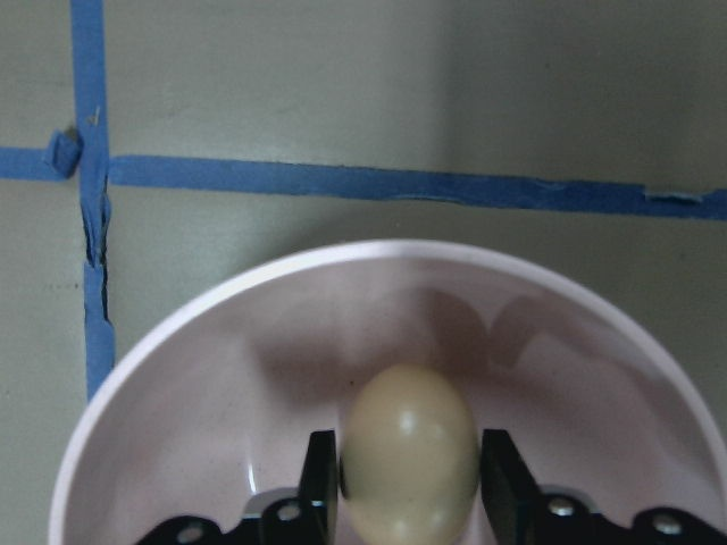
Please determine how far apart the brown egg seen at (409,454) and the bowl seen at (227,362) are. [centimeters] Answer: 5.8 centimeters
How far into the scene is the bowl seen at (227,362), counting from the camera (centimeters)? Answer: 15.3 centimeters
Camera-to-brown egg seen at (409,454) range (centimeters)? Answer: 13.8 centimeters
